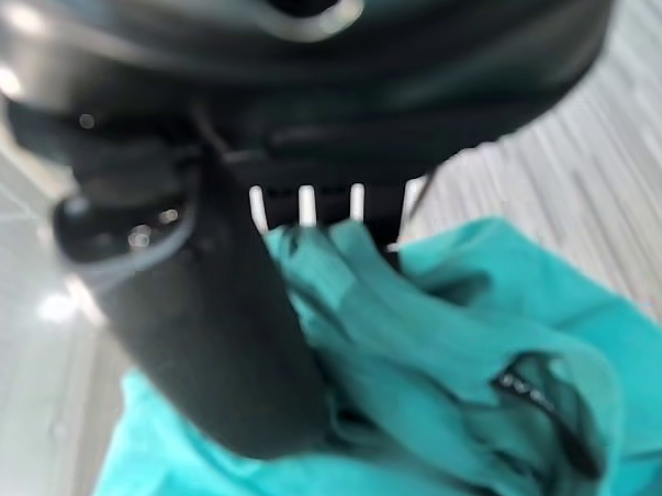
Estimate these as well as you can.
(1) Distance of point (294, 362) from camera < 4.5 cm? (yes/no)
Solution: No.
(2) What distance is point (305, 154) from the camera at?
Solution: 6.5 cm.
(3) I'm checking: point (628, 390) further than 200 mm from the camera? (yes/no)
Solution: No.
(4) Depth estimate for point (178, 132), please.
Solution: 5.8 cm.
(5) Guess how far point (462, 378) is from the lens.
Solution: 9.8 cm.
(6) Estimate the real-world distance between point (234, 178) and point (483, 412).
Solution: 9.6 cm.
